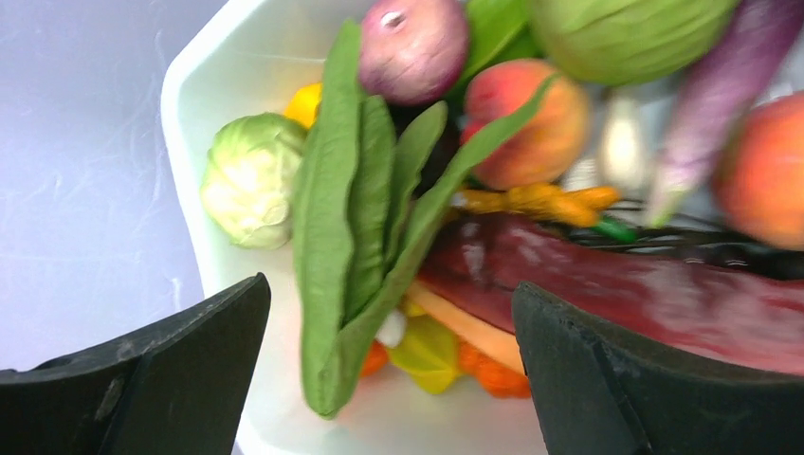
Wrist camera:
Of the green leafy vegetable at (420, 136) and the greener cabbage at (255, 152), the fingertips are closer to the green leafy vegetable.
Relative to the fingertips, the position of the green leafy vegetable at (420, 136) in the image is higher.
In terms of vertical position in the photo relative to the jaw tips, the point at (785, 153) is further up.
